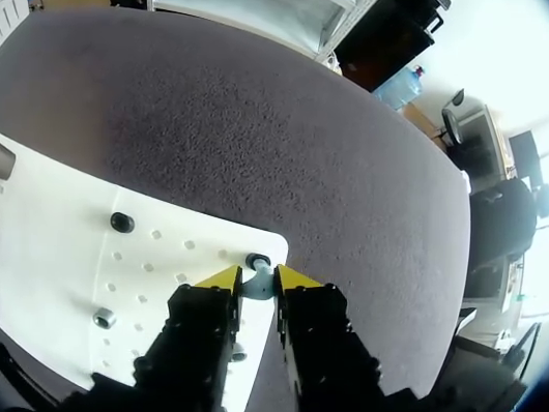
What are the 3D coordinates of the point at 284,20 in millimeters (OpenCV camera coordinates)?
(78, -1156, 1004)

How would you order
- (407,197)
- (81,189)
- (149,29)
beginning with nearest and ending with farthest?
(81,189), (149,29), (407,197)

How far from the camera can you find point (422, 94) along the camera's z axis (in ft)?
4.728

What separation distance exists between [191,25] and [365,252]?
26.3cm

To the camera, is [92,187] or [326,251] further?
[326,251]

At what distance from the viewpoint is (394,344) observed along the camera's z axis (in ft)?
0.564

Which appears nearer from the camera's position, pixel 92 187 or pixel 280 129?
pixel 92 187

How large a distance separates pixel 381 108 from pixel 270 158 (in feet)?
0.540

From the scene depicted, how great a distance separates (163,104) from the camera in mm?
128

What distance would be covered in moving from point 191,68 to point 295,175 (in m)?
0.119

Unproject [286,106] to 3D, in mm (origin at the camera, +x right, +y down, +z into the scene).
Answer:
(10, -81, 164)

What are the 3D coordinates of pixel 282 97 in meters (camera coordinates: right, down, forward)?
(0.007, -0.088, 0.164)

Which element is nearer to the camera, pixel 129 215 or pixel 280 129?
pixel 129 215

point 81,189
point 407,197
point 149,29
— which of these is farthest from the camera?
point 407,197

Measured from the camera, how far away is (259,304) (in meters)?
0.127

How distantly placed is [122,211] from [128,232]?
0.042ft

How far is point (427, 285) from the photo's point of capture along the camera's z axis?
202 mm

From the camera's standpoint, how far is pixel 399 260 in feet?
0.610

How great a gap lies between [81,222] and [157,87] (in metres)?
0.108

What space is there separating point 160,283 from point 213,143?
9.5 centimetres

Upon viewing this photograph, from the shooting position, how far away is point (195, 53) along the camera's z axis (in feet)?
0.465

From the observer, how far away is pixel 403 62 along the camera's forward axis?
948mm

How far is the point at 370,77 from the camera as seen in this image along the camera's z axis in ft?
3.855
